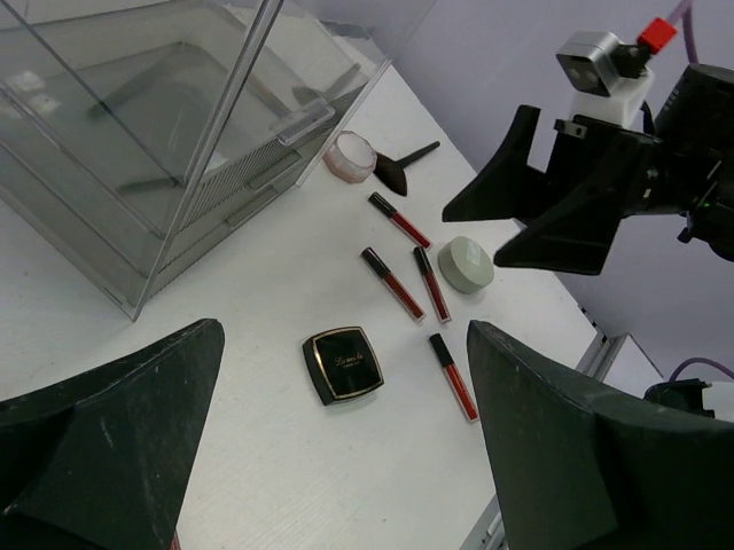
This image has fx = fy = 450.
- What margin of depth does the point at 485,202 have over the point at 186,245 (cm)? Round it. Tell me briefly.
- Close to 7 centimeters.
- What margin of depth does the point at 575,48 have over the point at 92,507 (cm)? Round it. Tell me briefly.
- Close to 25 centimeters.
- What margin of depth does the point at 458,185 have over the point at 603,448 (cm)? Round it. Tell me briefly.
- Close to 66 centimeters.
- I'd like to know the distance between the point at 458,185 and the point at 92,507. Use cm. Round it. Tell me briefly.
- 71 centimeters
